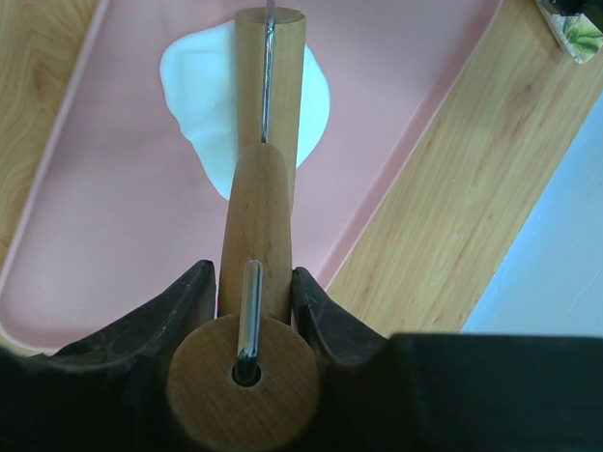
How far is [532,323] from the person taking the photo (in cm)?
55.9

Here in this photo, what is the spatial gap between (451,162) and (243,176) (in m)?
0.256

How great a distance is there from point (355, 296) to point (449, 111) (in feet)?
0.583

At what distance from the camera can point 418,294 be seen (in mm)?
466

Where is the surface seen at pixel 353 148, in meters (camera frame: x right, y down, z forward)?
(0.034, -0.052, 0.279)

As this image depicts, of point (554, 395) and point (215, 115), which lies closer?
point (554, 395)

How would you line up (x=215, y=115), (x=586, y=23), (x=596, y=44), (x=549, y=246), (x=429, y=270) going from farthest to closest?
1. (x=549, y=246)
2. (x=429, y=270)
3. (x=596, y=44)
4. (x=586, y=23)
5. (x=215, y=115)

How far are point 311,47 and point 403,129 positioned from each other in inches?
4.17

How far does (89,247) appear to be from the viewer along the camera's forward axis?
203 millimetres

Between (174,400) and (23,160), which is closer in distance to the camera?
(174,400)

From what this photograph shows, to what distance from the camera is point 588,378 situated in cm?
3.6

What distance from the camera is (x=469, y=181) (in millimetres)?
400

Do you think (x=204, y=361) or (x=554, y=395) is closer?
(x=554, y=395)

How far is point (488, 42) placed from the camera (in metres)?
0.314

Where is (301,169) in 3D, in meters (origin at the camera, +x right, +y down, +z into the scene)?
(-0.001, -0.036, 0.262)

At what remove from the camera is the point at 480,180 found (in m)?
0.414

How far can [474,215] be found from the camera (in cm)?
44.7

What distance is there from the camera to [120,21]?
6.30 inches

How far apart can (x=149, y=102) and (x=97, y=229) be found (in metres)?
0.069

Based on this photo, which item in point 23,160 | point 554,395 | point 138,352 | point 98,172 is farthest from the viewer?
point 98,172

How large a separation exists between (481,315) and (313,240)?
40.9 cm

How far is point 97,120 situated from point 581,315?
56.4 centimetres

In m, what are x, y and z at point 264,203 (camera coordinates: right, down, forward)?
(-0.014, -0.008, 0.149)
